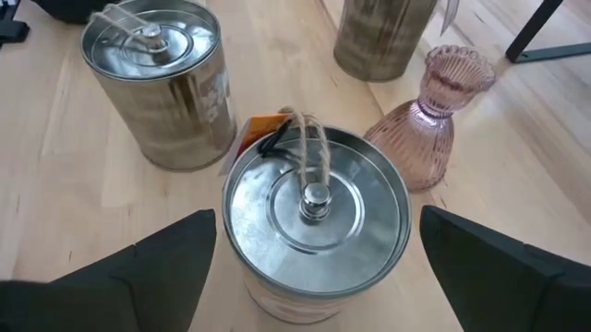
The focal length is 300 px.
Robot, how far are your fingertips from the pink cup at pixel <434, 120>? Answer in a sentence. The pink cup at pixel <434, 120> lies roughly 13.0 centimetres from the fingertips.
What lateral offset separates the orange-labelled holder at pixel <314, 231> from the gripper's fingertips? Answer in a sentence. The sideways correction needed to align the end effector with the orange-labelled holder at pixel <314, 231> is 0.2 centimetres left.
